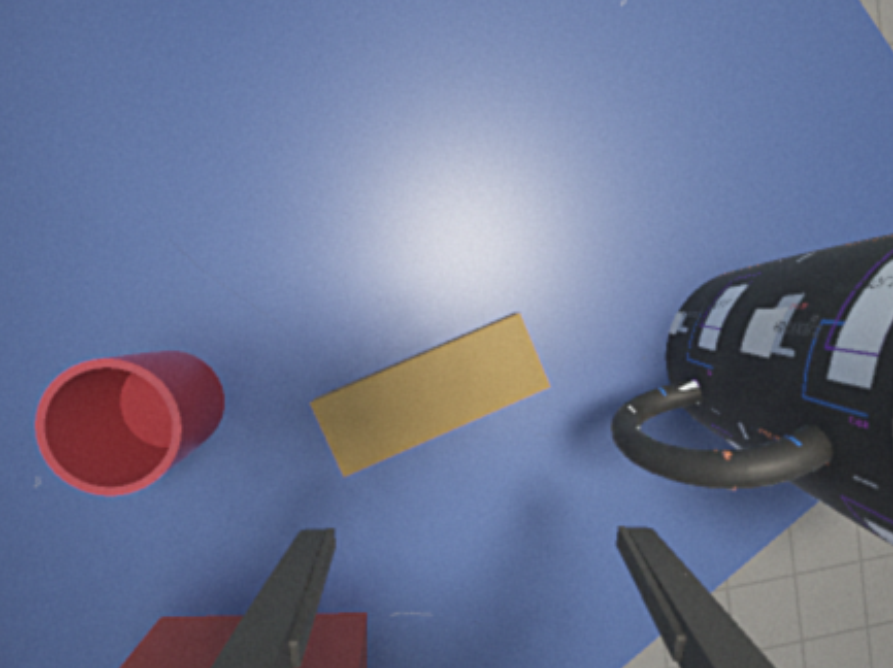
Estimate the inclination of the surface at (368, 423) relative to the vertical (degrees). 90
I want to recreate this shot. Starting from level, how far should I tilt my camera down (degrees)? 85
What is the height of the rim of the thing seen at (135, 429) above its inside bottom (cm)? 4
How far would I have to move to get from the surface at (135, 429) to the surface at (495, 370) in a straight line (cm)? 15
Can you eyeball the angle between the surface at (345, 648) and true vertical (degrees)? 0
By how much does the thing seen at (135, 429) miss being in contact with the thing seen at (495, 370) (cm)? 4
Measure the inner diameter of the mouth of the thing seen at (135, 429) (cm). 4
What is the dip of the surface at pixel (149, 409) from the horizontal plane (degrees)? 0
